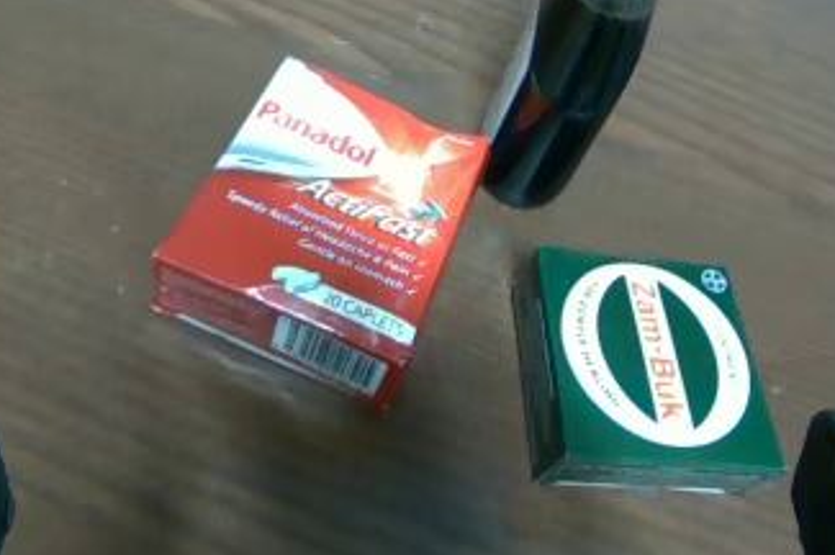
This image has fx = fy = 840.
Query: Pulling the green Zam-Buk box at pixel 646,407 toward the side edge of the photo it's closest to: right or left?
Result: right
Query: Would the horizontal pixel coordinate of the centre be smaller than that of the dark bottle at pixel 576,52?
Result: yes
